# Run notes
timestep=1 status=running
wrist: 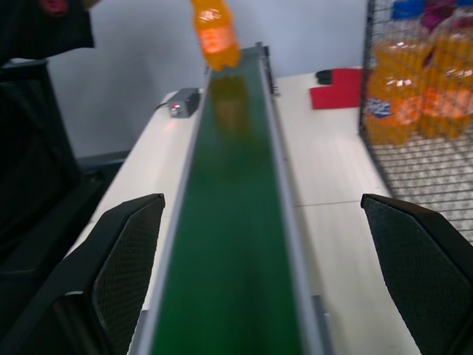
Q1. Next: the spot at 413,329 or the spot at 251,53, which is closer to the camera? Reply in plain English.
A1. It looks like the spot at 413,329 is nearer.

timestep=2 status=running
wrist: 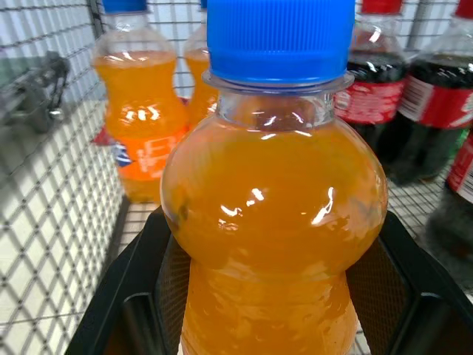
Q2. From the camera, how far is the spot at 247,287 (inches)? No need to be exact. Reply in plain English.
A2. I'd estimate 3 inches.

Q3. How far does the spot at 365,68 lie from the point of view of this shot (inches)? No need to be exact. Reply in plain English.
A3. About 8 inches.

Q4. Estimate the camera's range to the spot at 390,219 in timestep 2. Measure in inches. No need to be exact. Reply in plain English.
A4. Its depth is about 3 inches.

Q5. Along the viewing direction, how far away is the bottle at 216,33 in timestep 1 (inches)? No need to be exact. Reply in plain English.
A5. It's roughly 18 inches from the lens.

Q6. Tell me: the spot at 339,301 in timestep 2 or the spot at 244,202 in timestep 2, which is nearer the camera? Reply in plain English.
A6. I'd say the spot at 244,202 in timestep 2.

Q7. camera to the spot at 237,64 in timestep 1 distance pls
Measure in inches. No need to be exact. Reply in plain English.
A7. Somewhere near 20 inches.

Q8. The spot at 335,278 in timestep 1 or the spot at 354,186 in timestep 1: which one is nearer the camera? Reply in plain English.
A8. Looks like the spot at 335,278 in timestep 1.

